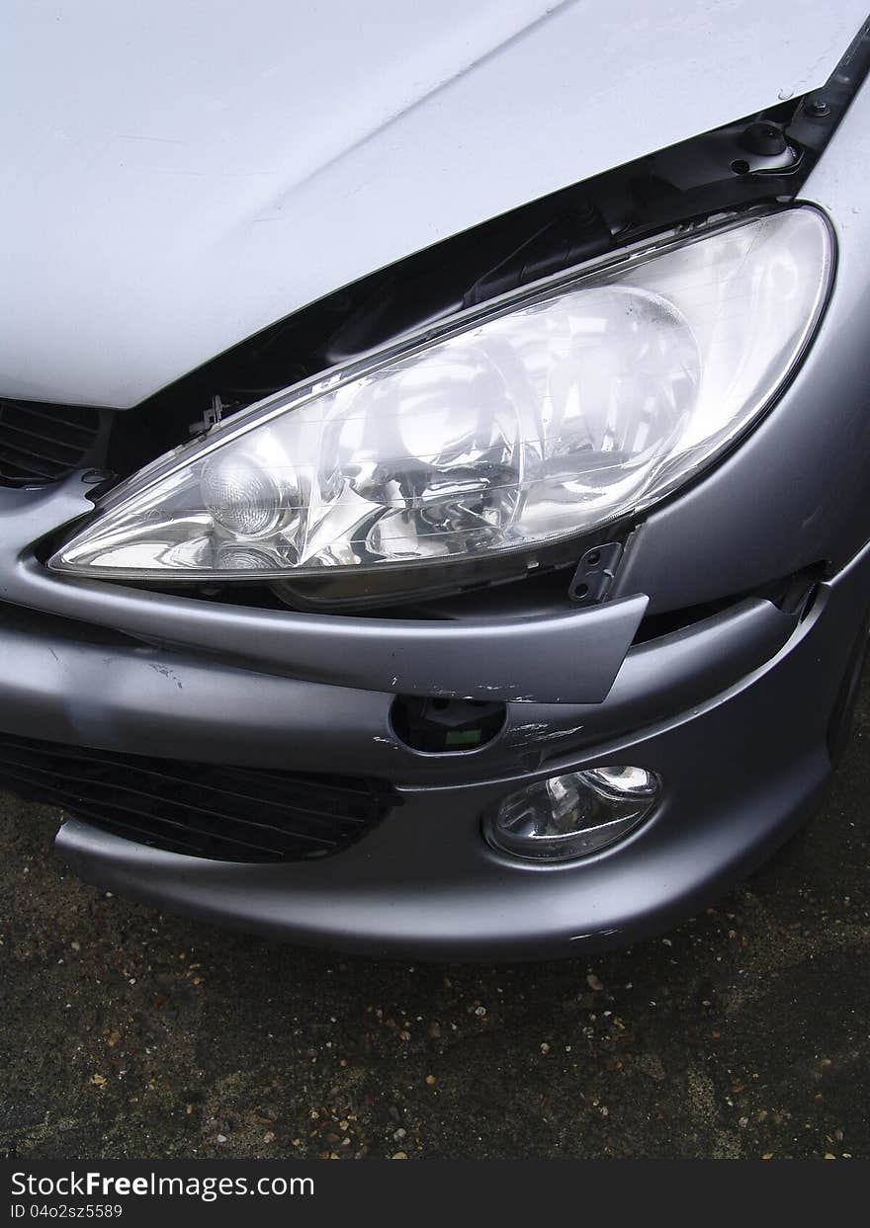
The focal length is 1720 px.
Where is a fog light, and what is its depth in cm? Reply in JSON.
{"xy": [572, 813], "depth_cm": 138.6}
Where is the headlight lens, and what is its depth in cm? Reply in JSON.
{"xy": [486, 423], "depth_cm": 121.7}
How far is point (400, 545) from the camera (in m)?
1.216
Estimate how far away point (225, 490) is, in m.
1.221
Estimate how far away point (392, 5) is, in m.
1.359
